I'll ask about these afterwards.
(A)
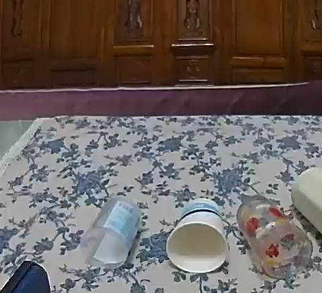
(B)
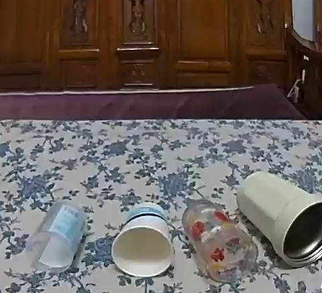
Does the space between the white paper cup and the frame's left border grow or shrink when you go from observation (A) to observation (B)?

shrink

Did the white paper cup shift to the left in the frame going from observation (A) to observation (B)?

yes

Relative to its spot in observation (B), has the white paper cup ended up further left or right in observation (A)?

right

